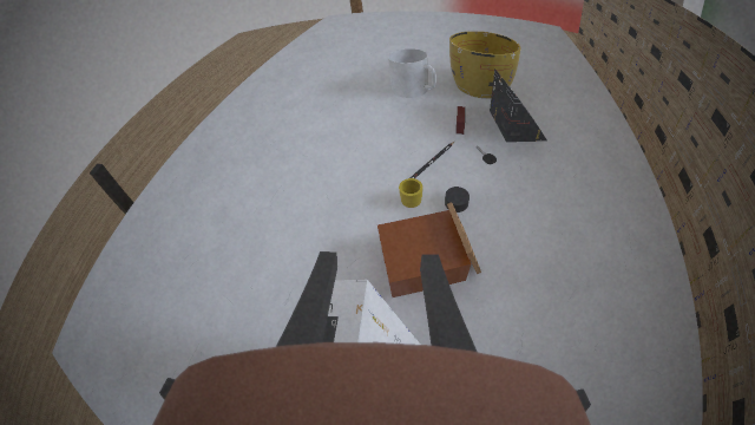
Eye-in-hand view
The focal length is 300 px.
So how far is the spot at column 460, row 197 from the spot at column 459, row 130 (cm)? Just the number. 18.9
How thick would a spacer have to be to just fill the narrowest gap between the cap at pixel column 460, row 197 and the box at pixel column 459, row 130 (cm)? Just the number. 16.6
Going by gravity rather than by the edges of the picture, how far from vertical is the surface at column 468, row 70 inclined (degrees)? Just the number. 5
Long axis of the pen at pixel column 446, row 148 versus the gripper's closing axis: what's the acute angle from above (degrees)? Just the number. 47
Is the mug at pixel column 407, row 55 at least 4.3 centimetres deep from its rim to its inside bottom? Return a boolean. true
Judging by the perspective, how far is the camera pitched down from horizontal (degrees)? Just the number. 51
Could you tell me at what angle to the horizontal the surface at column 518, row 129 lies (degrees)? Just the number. 90
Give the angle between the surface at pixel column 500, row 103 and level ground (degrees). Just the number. 90
